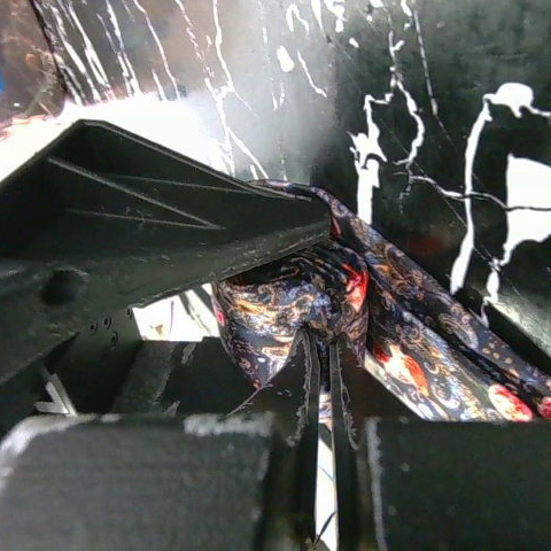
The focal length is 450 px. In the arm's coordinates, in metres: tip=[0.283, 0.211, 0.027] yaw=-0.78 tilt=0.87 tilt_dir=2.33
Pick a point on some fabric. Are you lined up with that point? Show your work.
Fabric: at (354, 286)
Going straight down, the gripper lands at: (367, 309)
Offset right in the picture ~ 0.002 m
Offset up in the picture ~ 0.020 m
Picture right, in the arm's axes = (cos(yaw), sin(yaw)) = (cos(-0.78), sin(-0.78)) = (0.711, -0.703)
Picture up, in the arm's axes = (-sin(yaw), cos(yaw)) = (0.703, 0.711)
Move = offset right * picture right + offset up * picture up = 0.002 * (0.711, -0.703) + 0.020 * (0.703, 0.711) = (0.015, 0.013) m
New position = tip + move = (0.283, 0.211) + (0.015, 0.013) = (0.298, 0.224) m
Length of the move = sqrt(0.015**2 + 0.013**2) = 0.01985 m
Lined up (within 0.02 m)? 0.01985 < 0.02, so yes
